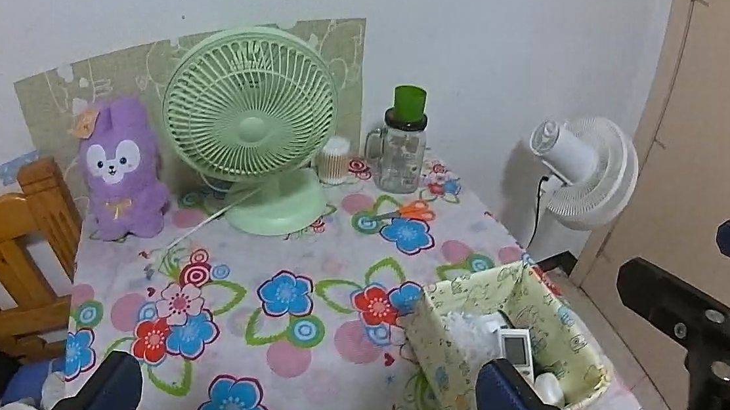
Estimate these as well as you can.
the green desk fan width across:
8.2 in
the green patterned storage box z-depth:
18.1 in
range to the green desk fan:
17.0 in
